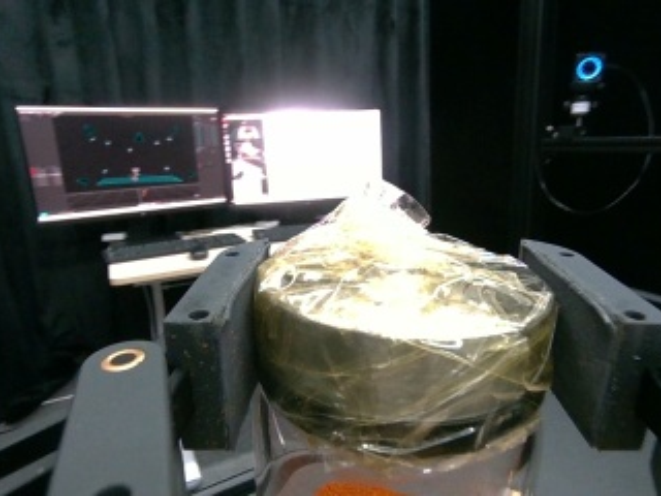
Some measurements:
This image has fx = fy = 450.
point (19, 408) vs point (649, 27) closest: point (649, 27)
farther of point (87, 339) and point (463, 311): point (87, 339)
more distant of point (310, 184) / point (281, 422): point (310, 184)
